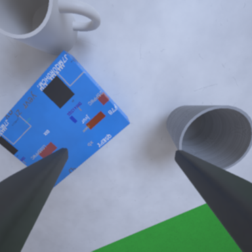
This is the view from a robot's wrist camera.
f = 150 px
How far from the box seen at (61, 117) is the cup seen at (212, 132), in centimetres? approx 22.1 centimetres
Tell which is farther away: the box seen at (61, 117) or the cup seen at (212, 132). The cup is deeper.
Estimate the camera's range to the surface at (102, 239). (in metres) 0.322 metres or so.
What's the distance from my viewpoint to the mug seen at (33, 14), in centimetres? I'd say 18.4 centimetres.
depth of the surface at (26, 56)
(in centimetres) The camera is 20.2 centimetres from the surface at (26, 56).
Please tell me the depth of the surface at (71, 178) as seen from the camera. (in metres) Approximately 0.269 metres.
